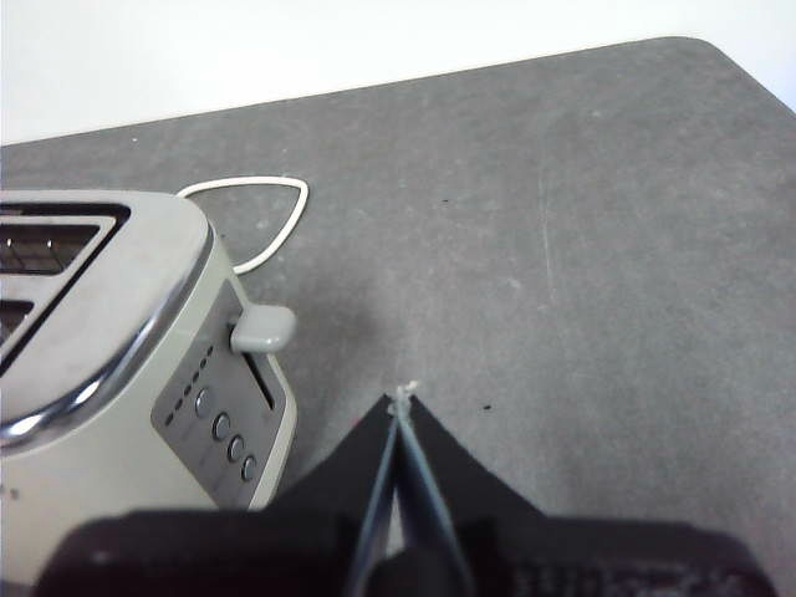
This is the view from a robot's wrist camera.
To line up with the toaster at (147, 398), should the gripper sidestep left or right? Answer: Left.
Relative to the gripper, is the grey button at (246, 472) positioned on the left or the right in this image? Answer: Left.
